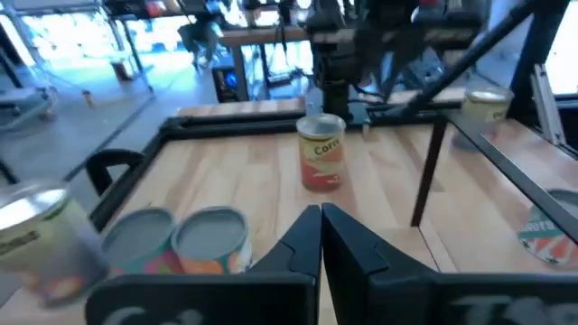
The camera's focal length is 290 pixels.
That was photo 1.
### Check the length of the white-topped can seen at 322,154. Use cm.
~11.1 cm

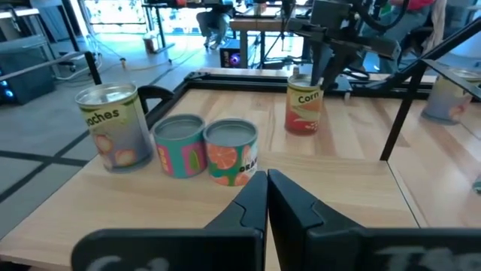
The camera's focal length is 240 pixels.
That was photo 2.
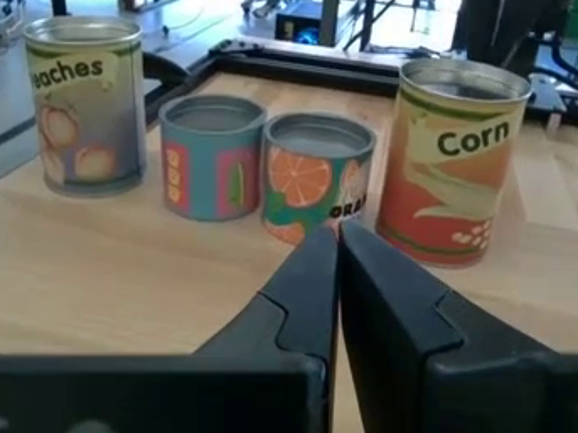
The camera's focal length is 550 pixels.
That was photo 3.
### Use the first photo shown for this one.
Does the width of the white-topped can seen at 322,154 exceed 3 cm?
yes

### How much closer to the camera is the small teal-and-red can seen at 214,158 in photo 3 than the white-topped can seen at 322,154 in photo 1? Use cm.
9.2 cm

